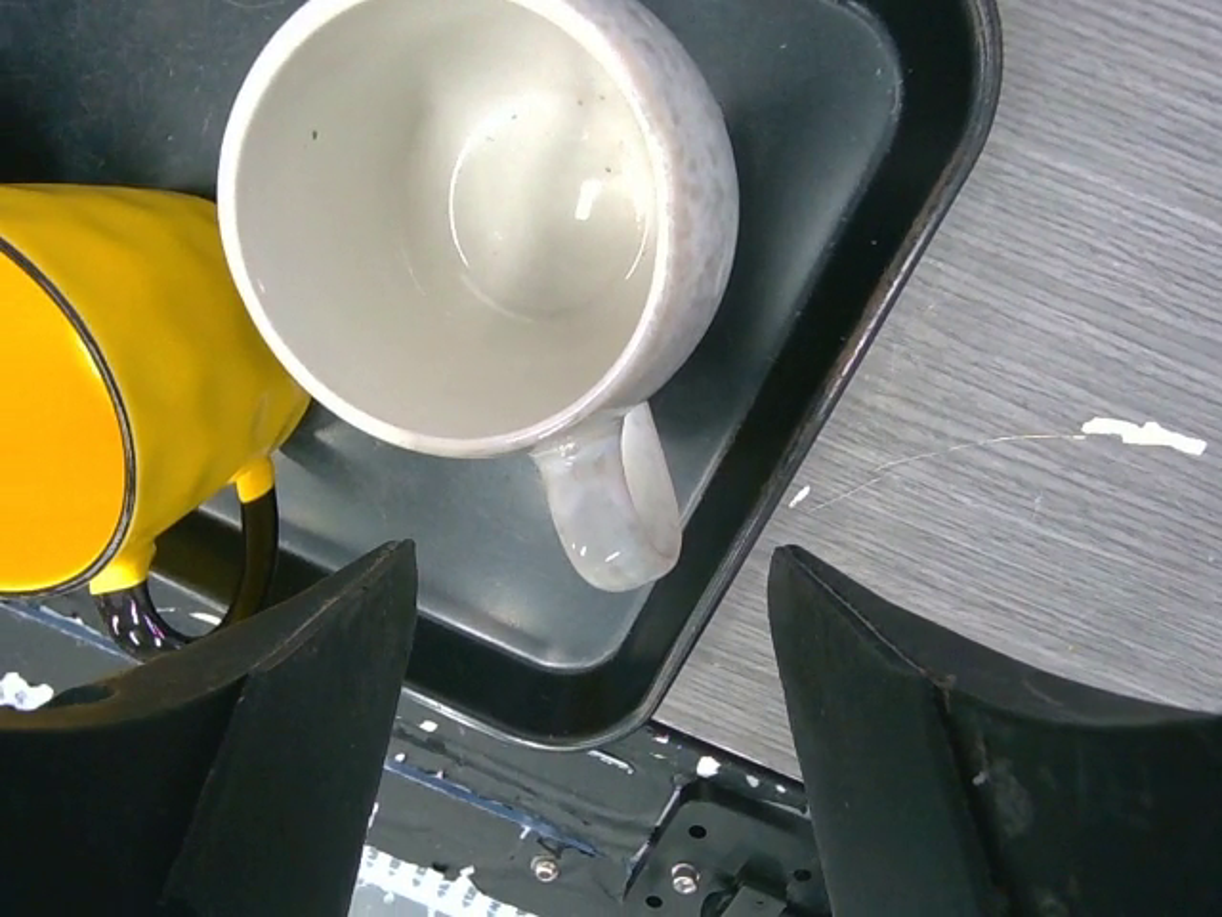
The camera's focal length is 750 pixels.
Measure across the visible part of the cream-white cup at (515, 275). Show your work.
Real size ≈ 8.7 cm
Opposite edges: (220, 222), (712, 311)
Size in the image = √((712 - 220)² + (311 - 222)²) = 500 px
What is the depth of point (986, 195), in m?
0.184
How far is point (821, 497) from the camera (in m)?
0.219
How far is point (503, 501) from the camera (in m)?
0.235
